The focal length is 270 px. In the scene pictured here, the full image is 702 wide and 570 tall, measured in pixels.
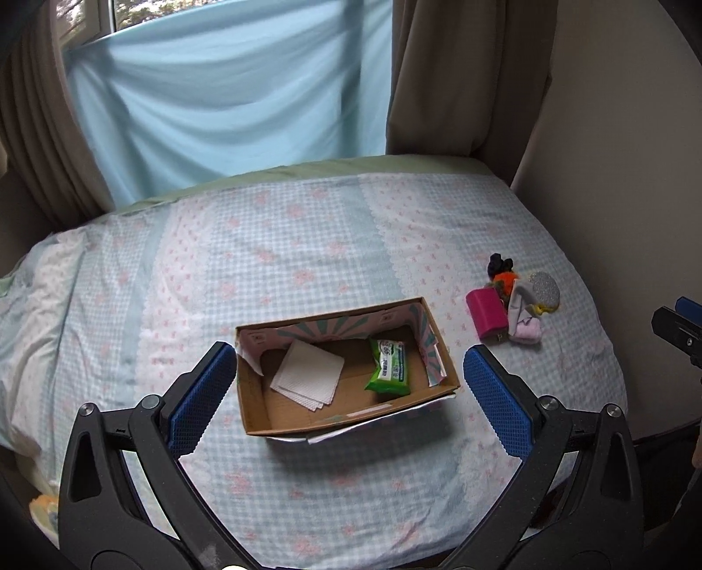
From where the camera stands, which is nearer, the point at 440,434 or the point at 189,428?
the point at 189,428

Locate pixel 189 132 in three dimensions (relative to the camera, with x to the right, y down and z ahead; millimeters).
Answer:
(-614, -520, 790)

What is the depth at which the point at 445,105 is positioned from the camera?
0.728 m

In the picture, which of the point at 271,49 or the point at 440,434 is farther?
the point at 271,49

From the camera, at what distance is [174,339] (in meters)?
0.464

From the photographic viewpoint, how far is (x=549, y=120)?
2.209ft

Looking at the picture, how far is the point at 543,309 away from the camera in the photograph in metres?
0.520

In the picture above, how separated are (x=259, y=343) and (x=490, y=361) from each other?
41.9cm

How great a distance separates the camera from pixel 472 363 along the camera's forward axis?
10.0 cm

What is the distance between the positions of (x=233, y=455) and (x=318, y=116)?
1063 mm

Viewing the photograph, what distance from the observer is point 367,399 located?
0.426 metres

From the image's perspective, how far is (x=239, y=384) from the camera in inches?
13.28

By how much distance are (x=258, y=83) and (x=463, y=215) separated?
80.7 cm

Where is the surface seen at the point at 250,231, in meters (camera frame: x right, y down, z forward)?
(-0.256, -0.097, 0.644)

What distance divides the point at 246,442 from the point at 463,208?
0.767m

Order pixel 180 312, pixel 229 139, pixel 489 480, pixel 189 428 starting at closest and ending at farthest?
pixel 189 428 → pixel 489 480 → pixel 180 312 → pixel 229 139

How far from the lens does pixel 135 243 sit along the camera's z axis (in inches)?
23.97

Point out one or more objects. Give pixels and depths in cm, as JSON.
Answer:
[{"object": "open cardboard box", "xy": [441, 358], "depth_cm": 38.8}, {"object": "magenta pouch", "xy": [486, 312], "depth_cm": 48.7}, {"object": "green wipes pack", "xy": [388, 366], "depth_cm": 41.9}, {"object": "bed", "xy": [285, 246], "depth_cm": 61.7}]
